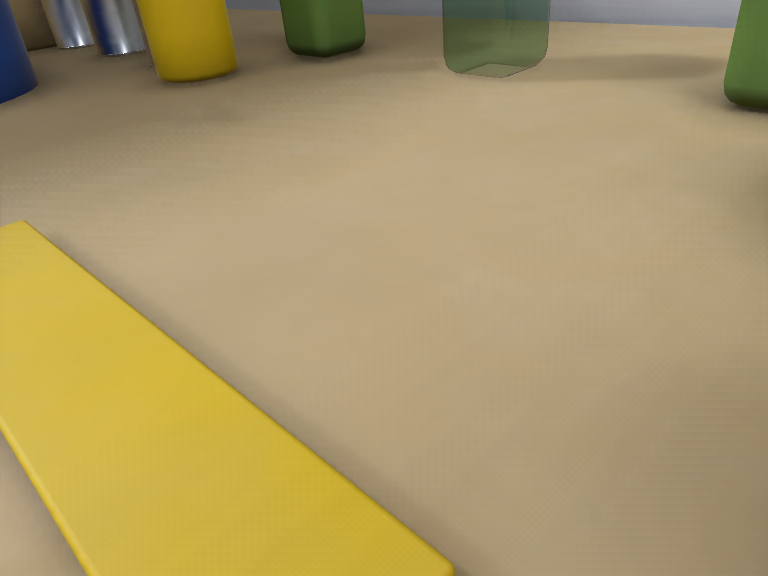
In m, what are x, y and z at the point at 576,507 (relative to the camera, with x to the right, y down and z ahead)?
(0.043, 0.049, 0.129)

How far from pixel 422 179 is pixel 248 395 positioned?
167mm

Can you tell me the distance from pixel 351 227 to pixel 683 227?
0.454 feet

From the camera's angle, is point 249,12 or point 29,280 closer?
point 29,280

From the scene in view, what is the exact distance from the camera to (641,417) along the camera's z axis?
0.490ft

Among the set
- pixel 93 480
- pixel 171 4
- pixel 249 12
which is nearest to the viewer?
pixel 93 480

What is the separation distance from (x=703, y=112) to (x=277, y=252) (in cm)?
27.8

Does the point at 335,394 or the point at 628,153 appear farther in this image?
the point at 628,153

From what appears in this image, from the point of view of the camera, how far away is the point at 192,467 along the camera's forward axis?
13.3 cm

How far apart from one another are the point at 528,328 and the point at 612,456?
0.05 metres

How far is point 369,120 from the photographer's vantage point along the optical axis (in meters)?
0.40

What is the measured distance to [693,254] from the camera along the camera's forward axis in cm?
21.4

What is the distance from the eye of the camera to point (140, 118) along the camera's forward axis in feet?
1.50

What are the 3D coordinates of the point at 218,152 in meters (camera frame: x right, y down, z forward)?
(-0.106, -0.087, 0.367)

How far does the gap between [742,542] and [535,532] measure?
0.04 m

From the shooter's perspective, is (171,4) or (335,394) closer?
(335,394)

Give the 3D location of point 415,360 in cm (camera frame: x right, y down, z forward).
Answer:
(1.0, 2.2, 17.7)

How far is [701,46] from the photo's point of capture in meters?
0.50

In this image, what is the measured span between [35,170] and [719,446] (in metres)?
0.40

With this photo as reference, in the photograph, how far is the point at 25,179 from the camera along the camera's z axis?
0.35 m

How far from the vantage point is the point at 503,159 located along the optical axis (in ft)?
1.03

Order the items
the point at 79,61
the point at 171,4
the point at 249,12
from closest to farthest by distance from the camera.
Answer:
the point at 171,4, the point at 79,61, the point at 249,12

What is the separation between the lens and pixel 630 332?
0.587 feet
